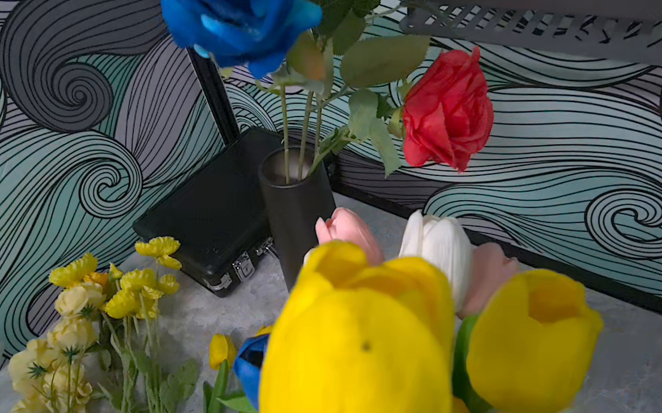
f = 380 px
(1) Distance of the surface at (x=180, y=151) from the lens?
Solution: Roughly 0.735 metres.
(2) From the camera, how far is the surface at (x=622, y=152)?
Solution: Roughly 0.442 metres.
(3) Please compute the straight-line distance between the surface at (x=23, y=409) and the surface at (x=644, y=368).
Solution: Roughly 0.717 metres.
